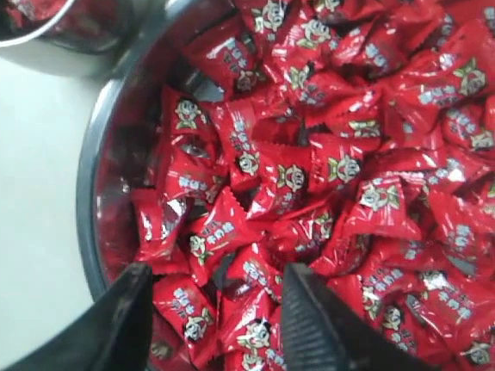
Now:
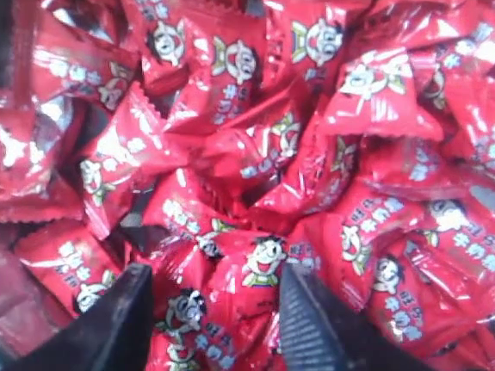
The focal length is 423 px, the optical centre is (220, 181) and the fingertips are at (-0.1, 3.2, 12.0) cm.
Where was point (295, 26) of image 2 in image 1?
[330, 160]
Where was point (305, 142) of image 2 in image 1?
[336, 229]
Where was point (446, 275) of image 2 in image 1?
[435, 320]
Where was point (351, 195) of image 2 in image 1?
[368, 266]
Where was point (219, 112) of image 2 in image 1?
[281, 208]
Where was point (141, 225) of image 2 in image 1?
[228, 278]
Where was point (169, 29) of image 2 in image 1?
[249, 156]
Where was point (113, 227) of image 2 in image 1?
[209, 279]
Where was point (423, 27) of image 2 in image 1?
[414, 160]
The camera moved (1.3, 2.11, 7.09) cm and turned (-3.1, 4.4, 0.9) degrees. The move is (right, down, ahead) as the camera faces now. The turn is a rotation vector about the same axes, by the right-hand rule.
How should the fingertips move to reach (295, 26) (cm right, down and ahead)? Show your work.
In image 1: (330, 160)
Lens distortion: small
With the camera's turn undone = (330, 160) rotated by (3.1, -4.4, -0.9) degrees = (296, 136)
Shift in y = 136 - 26 = 110 px
Pixels from centre = 136 - 181 = -45 px
Depth = (focal length × move down - pixels from centre × move ahead) / shift = (423 × 2.11 - (-45) × 7.09) / 110 = (892.53 - (-319.05)) / 110 = 1211.58 / 110 = 11.0 cm
Right of the camera = (x - centre x) × depth / focal length = (295 - 220) × 11.0 / 423 = 2.0 cm
Down from the camera = (y - centre y) × depth / focal length = (26 - 181) × 11.0 / 423 = -4.0 cm
Offset = (right, down, depth) - fingertips = (2.0, -4.0, 11.0) - (-0.1, 3.2, 12.0) = (2.1, -7.2, -1.0) cm
Would closing now pinch that exact spot? no
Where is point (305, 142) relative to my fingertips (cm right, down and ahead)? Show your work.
In image 1: (336, 229)
Lens distortion: small
With the camera's turn undone = (336, 229) rotated by (3.1, -4.4, -0.9) degrees = (302, 204)
Shift in y = 204 - 142 = 62 px
Pixels from centre = 204 - 181 = 23 px
Depth = (focal length × move down - pixels from centre × move ahead) / shift = (423 × 2.11 - 23 × 7.09) / 62 = (892.53 - 163.07) / 62 = 729.46 / 62 = 11.8 cm
Right of the camera = (x - centre x) × depth / focal length = (305 - 220) × 11.8 / 423 = 2.4 cm
Down from the camera = (y - centre y) × depth / focal length = (142 - 181) × 11.8 / 423 = -1.1 cm
Offset = (right, down, depth) - fingertips = (2.4, -1.1, 11.8) - (-0.1, 3.2, 12.0) = (2.5, -4.3, -0.2) cm
Would closing now pinch that exact spot? no
